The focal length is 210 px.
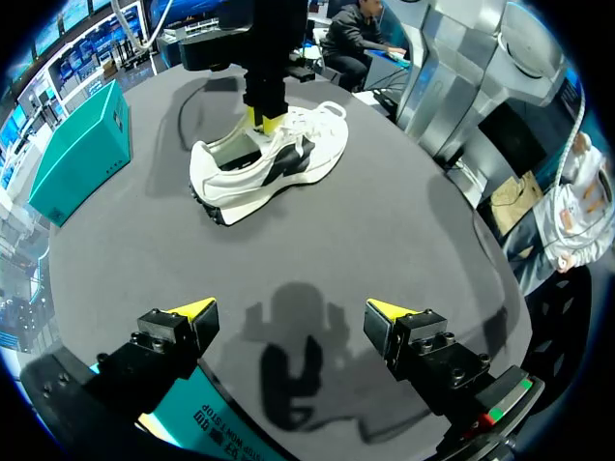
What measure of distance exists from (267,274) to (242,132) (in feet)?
0.662

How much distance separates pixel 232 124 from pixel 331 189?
10.43 inches

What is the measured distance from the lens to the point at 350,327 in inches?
9.93

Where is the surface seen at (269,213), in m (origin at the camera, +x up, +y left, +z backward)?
(0.026, 0.058, -0.306)

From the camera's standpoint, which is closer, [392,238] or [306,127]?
[306,127]

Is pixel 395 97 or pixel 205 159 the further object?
pixel 395 97

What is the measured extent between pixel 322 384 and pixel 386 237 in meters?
0.241

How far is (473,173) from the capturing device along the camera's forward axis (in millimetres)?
775

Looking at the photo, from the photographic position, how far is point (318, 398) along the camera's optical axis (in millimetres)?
205

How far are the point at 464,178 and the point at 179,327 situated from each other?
108.5 centimetres

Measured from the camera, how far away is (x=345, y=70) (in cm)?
114.1

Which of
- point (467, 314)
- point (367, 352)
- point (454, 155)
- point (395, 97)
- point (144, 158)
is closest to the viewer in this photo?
point (367, 352)

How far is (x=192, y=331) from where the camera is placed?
7.3 cm

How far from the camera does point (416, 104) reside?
1.961 ft

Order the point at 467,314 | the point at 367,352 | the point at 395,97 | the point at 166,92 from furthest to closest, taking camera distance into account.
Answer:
1. the point at 395,97
2. the point at 166,92
3. the point at 467,314
4. the point at 367,352

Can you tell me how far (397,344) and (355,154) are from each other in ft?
1.226

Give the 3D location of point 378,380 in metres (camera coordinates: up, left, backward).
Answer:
(-0.213, -0.103, -0.221)

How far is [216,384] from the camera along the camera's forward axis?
0.639ft

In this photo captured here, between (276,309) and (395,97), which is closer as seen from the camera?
(276,309)

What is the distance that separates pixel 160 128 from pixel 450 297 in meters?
0.731

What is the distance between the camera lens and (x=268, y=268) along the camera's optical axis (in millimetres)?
273

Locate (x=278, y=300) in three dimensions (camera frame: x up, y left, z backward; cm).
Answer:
(-9.2, 3.7, -25.7)

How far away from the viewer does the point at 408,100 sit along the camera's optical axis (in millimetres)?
644
